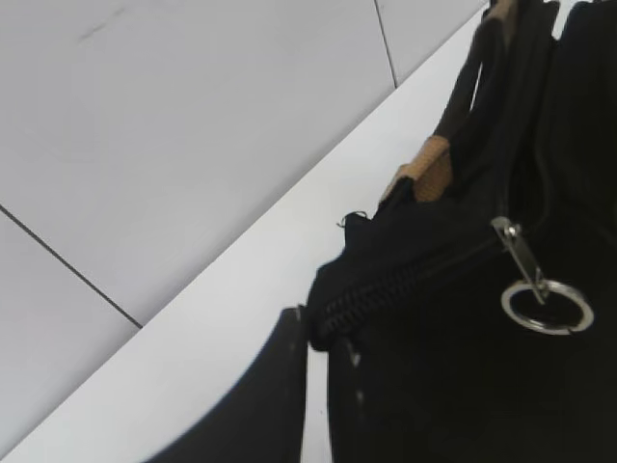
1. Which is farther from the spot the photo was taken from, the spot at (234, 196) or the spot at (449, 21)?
The spot at (449, 21)
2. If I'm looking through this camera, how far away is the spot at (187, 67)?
37.2 centimetres
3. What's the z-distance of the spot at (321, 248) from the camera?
39.9 centimetres
